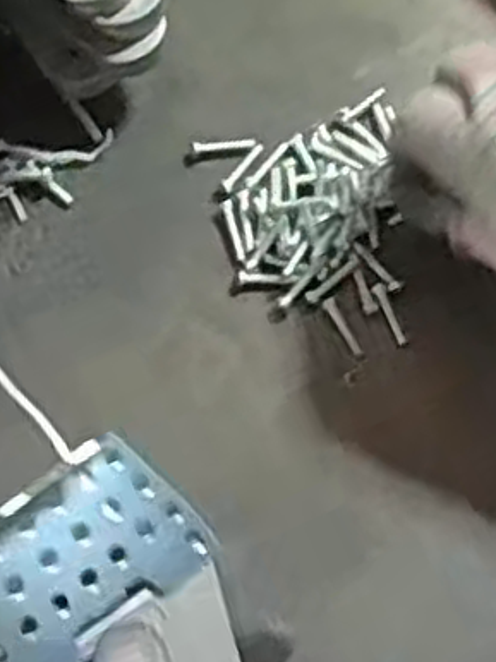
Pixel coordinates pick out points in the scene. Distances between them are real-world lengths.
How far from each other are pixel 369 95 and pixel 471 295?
0.279ft

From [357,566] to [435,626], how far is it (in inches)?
1.17

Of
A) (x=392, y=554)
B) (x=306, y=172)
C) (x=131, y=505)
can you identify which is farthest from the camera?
(x=306, y=172)

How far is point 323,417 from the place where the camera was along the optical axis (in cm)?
37.8

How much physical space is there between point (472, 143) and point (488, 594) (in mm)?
138

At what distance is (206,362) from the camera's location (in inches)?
15.23

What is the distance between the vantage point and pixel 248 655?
310 mm

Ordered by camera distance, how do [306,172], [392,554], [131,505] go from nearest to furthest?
[131,505] < [392,554] < [306,172]

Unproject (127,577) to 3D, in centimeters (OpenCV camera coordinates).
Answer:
(-3.1, 6.4, 29.0)

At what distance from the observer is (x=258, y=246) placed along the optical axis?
1.301 ft

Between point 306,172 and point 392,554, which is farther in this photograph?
point 306,172

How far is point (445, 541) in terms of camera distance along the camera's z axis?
0.360 metres

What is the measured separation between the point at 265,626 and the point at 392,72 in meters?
0.217

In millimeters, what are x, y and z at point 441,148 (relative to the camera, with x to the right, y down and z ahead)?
(57, -53, 335)

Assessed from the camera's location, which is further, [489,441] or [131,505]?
[489,441]

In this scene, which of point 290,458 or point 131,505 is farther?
point 290,458

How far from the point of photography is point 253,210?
1.316ft

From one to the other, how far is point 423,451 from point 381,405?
0.067 feet

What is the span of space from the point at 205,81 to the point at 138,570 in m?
0.204

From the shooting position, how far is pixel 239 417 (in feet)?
1.245

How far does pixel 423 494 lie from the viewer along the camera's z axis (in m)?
0.368

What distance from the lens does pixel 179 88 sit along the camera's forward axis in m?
0.422

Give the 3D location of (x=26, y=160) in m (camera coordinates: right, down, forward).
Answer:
(-0.080, -0.062, 0.411)
